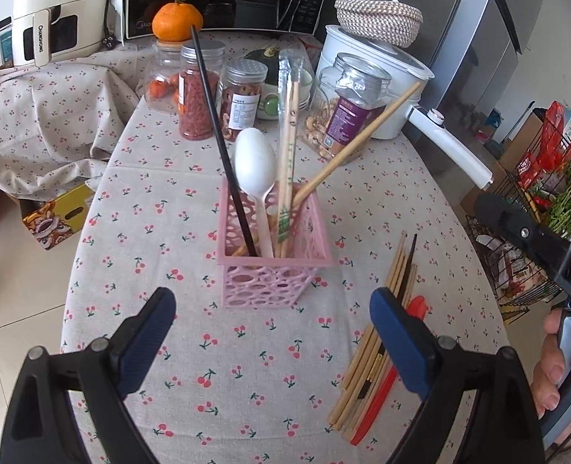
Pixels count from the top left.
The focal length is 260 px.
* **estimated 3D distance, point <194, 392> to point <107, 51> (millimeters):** 588
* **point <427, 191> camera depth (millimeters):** 428
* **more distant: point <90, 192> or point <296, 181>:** point <90, 192>
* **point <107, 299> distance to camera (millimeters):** 198
